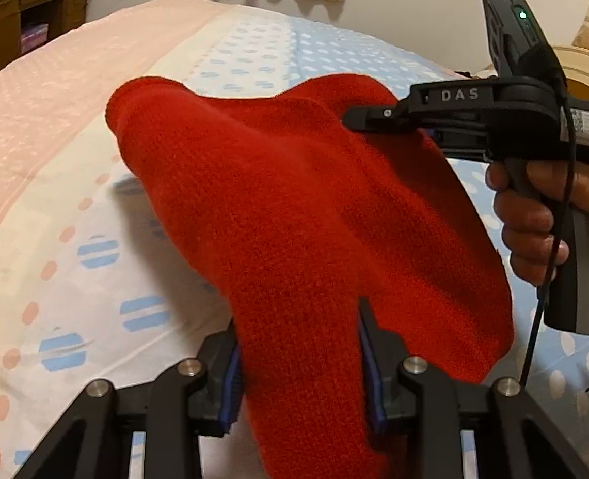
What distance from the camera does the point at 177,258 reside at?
197 mm

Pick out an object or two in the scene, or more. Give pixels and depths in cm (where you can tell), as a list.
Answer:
- bed [27,235]
- small red knitted garment [301,226]: 10.4 cm

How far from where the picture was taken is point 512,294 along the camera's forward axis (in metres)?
0.257

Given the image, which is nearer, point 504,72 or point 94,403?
point 94,403

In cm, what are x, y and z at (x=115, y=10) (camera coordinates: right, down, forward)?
(-131.8, -163.2, 154.9)

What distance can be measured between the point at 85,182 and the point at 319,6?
219.9cm

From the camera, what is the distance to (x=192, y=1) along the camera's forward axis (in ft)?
3.028

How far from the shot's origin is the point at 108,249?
18.4cm

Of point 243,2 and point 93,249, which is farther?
point 243,2

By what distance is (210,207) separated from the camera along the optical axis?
0.354 feet

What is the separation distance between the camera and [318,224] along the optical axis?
10.7 centimetres

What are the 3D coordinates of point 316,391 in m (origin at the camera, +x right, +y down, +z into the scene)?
(0.006, 0.043, 0.082)

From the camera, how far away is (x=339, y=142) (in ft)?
0.590

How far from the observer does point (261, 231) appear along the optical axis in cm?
10.1

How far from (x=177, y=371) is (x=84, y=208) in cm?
18.7

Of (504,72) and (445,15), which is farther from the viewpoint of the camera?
(445,15)

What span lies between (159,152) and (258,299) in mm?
80

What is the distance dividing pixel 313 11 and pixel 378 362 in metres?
2.325
